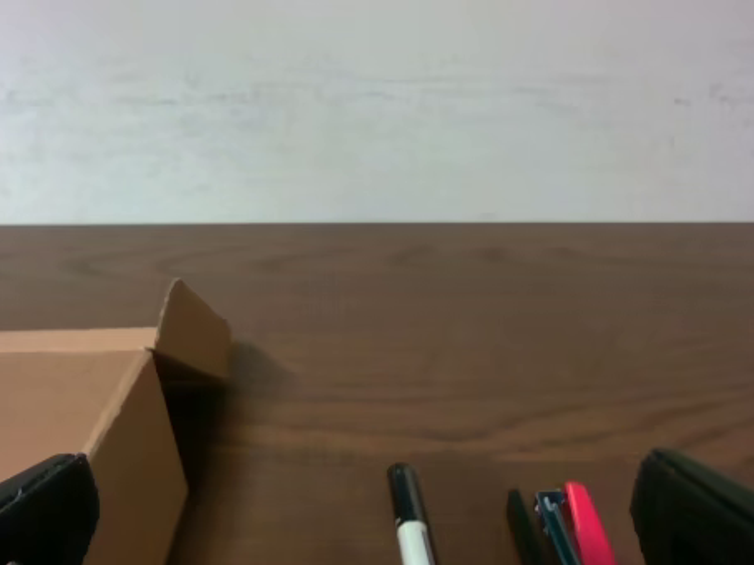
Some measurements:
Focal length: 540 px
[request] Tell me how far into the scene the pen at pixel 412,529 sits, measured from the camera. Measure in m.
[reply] 0.265m
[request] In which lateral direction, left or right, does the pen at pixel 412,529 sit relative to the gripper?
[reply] right
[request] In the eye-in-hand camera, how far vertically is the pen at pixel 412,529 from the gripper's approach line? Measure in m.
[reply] 0.143m down
